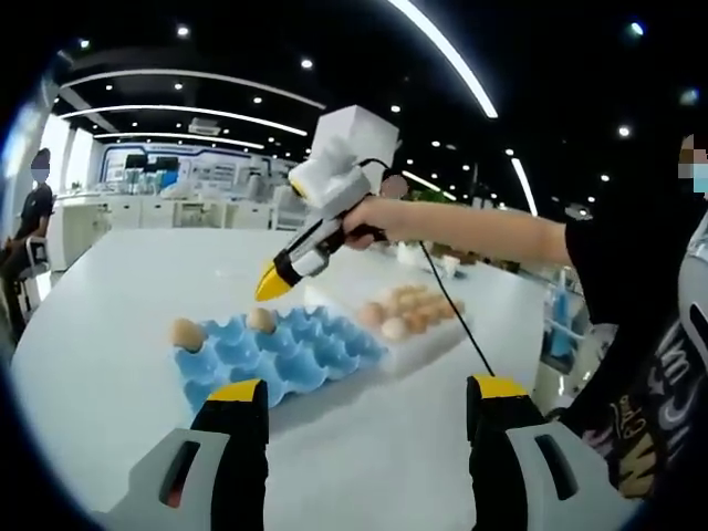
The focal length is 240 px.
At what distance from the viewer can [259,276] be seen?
515 millimetres

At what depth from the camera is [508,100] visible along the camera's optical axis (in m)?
2.013

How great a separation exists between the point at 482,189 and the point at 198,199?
5.504m

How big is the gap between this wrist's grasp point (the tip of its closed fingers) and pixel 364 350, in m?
0.171

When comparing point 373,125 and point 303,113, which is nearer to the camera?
point 373,125

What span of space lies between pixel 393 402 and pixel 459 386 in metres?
0.109

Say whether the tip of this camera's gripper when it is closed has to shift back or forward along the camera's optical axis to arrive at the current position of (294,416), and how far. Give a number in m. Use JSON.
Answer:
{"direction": "forward", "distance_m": 0.066}

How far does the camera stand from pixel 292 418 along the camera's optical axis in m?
0.186

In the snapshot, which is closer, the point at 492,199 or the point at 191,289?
the point at 191,289

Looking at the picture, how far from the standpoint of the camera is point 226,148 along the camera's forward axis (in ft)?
16.851

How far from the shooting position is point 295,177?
0.770 feet

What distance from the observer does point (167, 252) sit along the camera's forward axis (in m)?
0.491

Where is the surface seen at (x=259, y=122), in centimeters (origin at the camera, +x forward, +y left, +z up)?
(410.6, 230.0, 332.5)

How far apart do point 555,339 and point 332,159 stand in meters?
1.356

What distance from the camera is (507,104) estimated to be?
2113mm

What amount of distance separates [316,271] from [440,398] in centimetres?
21.8

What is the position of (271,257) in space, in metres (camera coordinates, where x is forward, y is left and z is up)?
(0.681, 0.278, 0.043)

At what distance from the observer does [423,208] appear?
255mm

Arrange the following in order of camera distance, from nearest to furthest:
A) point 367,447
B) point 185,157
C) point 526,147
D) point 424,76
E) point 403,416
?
point 367,447 < point 403,416 < point 424,76 < point 526,147 < point 185,157

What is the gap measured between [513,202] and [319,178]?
19.660 feet

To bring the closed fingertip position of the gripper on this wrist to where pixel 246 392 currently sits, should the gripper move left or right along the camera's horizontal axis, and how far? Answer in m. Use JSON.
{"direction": "left", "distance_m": 0.048}

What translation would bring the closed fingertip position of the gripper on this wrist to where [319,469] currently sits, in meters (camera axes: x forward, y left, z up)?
(0.015, 0.033, -0.113)

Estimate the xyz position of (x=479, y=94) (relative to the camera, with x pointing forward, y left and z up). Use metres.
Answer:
(1.847, -1.327, 2.000)

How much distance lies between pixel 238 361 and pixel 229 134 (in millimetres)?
7015

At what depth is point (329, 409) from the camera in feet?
0.689

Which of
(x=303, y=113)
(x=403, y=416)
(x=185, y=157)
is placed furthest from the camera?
(x=185, y=157)

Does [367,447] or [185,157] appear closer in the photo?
[367,447]
